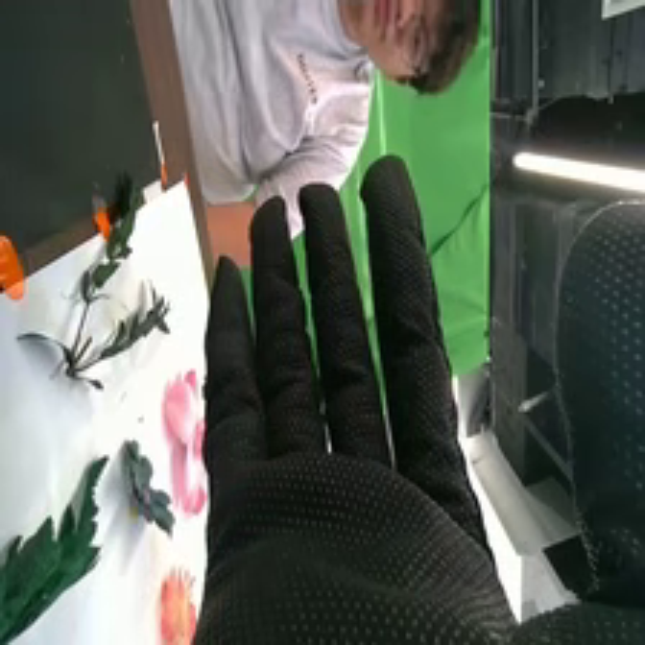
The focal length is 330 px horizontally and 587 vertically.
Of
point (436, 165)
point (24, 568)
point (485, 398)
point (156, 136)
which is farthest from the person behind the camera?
point (485, 398)

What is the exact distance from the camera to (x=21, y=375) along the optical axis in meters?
0.154

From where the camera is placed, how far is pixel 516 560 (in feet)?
9.132

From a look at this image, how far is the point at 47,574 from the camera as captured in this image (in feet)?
0.485

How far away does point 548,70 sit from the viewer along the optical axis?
2.099 m

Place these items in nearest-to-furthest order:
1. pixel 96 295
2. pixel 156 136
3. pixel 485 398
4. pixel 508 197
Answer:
1. pixel 96 295
2. pixel 156 136
3. pixel 508 197
4. pixel 485 398

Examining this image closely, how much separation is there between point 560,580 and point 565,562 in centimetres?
12.1

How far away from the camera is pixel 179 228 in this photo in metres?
0.363

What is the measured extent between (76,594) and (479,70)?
61.34 inches

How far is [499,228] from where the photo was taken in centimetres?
264.0

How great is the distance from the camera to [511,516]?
3.028m

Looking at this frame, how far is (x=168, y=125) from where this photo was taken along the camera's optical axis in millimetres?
366

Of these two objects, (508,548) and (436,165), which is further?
(508,548)

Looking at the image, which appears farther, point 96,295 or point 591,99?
point 591,99

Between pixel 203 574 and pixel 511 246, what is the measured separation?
2770 mm

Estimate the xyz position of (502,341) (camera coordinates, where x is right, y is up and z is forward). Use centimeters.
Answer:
(163.7, -11.1, 299.4)

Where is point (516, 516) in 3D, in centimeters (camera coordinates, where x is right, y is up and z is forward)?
(178.3, -103.2, 300.8)

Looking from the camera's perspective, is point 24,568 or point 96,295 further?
point 96,295

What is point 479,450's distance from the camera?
3654mm

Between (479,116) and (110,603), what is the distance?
1.530 meters

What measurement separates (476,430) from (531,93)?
7.129ft

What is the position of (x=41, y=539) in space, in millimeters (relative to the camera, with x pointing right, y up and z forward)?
(-132, -58, 150)

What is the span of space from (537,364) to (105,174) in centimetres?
309.4
